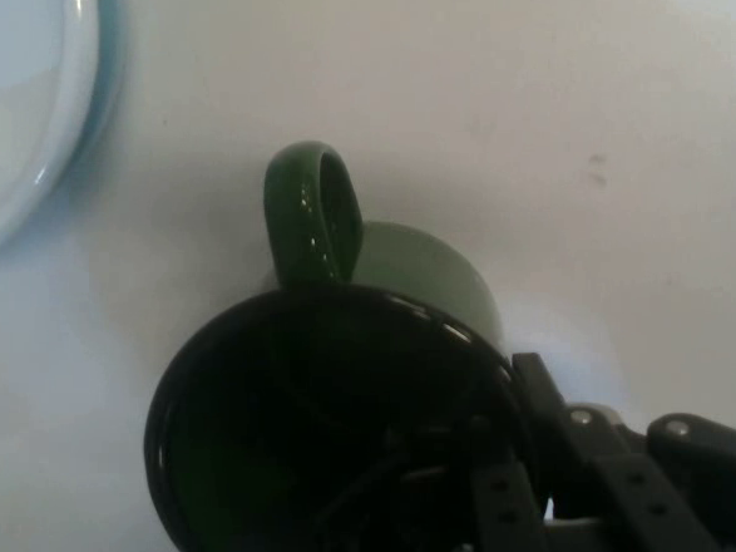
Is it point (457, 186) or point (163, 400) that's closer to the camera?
Point (163, 400)
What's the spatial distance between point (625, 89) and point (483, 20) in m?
0.047 m
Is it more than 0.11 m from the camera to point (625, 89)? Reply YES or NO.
YES
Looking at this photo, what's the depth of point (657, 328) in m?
0.242 m
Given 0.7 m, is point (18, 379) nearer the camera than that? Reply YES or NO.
YES
